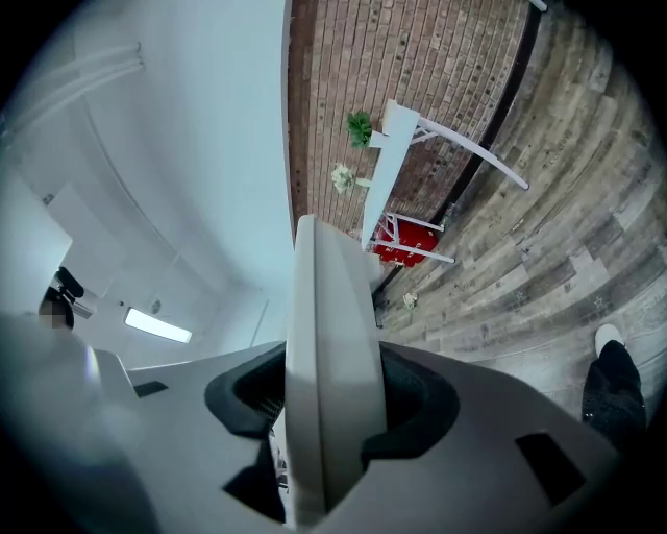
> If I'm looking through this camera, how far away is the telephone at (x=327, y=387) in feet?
0.2 feet
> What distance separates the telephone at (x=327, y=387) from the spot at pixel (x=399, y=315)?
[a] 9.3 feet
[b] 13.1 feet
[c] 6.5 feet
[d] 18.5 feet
c
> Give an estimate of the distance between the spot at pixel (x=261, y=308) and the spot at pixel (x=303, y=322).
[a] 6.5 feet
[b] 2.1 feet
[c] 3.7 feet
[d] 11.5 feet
d
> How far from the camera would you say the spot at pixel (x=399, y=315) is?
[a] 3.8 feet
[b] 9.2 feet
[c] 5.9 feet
c
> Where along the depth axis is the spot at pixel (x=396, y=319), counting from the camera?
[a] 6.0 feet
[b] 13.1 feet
a
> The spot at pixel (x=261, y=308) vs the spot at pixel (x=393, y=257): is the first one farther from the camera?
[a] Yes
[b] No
a
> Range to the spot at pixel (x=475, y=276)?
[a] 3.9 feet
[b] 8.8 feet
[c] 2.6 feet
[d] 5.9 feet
c
